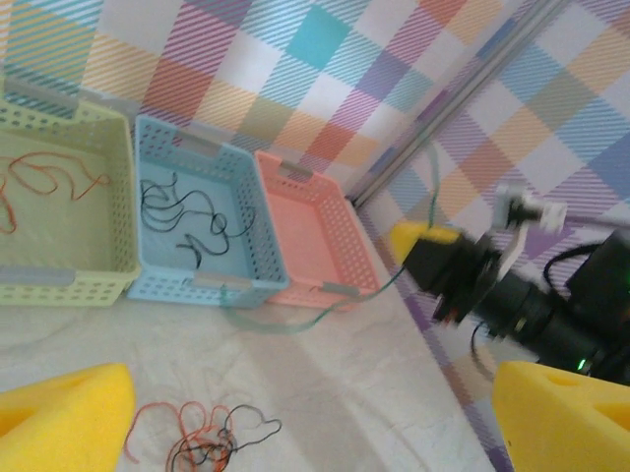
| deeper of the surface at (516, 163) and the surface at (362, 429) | The surface at (516, 163) |
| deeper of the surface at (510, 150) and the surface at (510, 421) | The surface at (510, 150) |
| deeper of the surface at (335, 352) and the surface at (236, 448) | The surface at (335, 352) |
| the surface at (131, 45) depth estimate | 54 centimeters |
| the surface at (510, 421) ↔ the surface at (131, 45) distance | 63 centimeters |
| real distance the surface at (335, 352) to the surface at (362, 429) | 12 centimeters |
